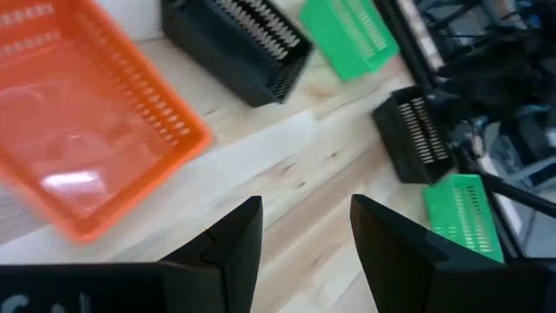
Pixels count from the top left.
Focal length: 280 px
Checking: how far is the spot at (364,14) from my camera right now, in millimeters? about 461 millimeters
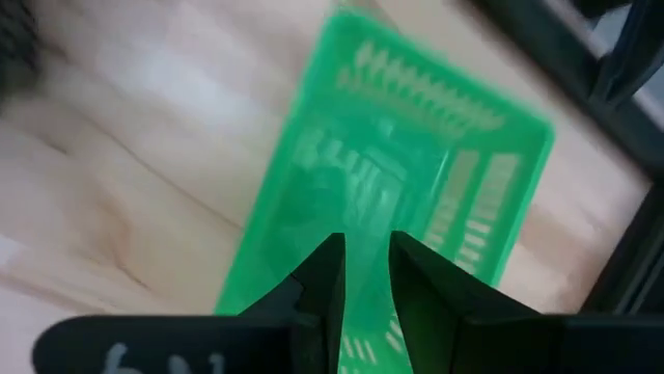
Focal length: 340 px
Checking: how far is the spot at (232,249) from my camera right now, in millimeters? about 168 millimeters
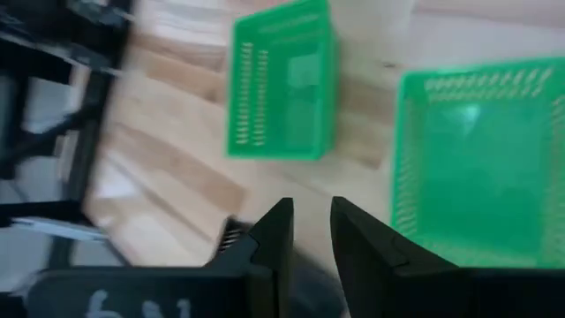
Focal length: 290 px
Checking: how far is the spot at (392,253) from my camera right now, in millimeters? about 64 millimeters
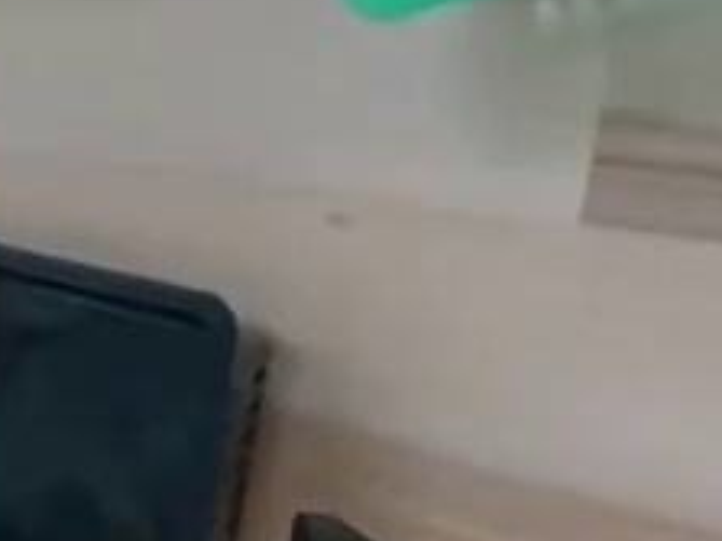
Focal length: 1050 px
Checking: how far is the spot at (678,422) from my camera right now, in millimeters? about 224 millimeters
